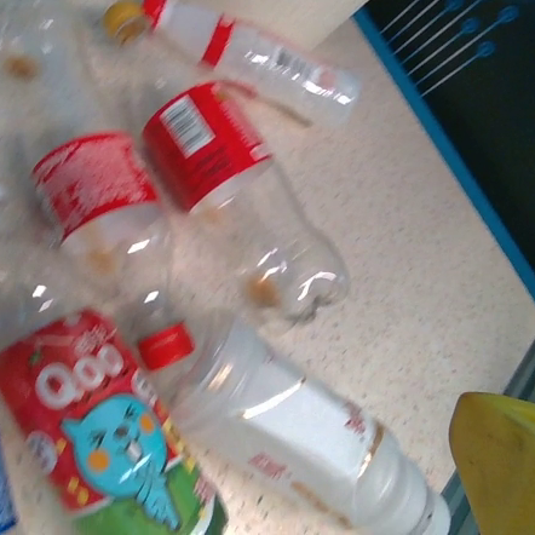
Q1. So is the label at column 92, row 419 left of the fingers, or right of them?
A1. left

Q2. Tool tip moves 100 millimetres along its heading. Still short of the label at column 92, row 419 afterwards?
A2. no

